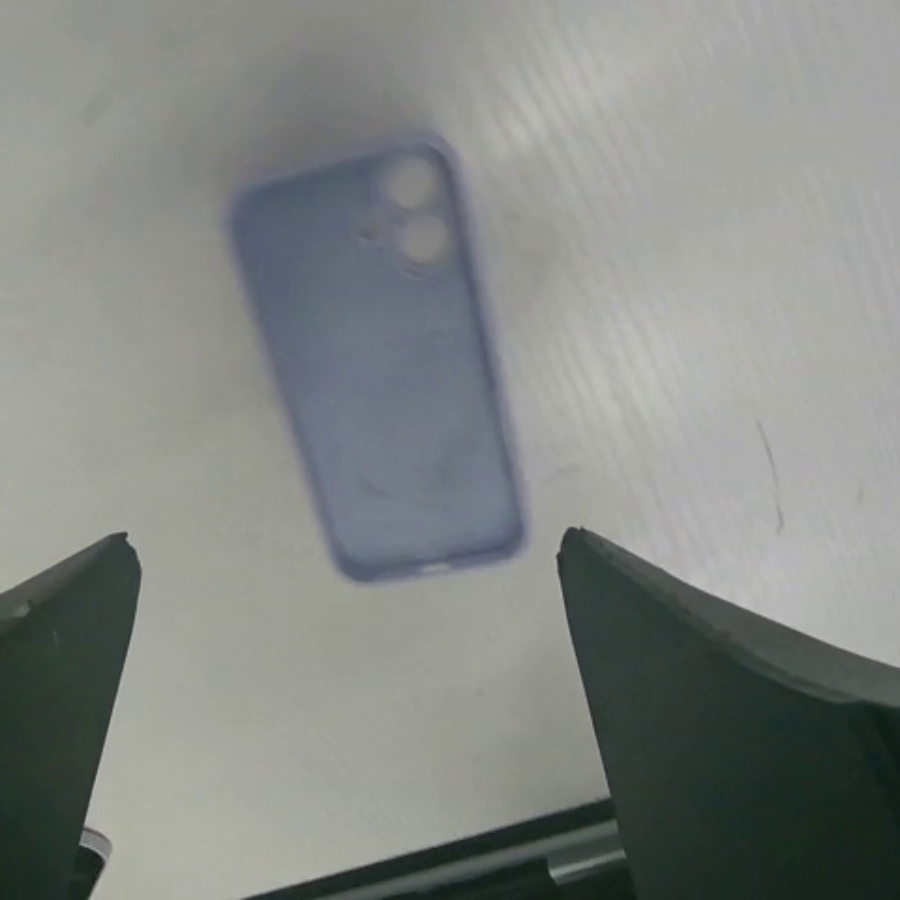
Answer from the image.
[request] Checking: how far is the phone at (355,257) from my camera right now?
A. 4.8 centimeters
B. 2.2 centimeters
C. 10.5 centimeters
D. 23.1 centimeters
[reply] D.
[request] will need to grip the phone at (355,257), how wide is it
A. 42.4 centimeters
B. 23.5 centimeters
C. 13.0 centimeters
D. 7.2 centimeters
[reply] D.
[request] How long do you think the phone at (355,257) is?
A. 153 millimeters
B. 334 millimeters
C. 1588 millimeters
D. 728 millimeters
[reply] A.
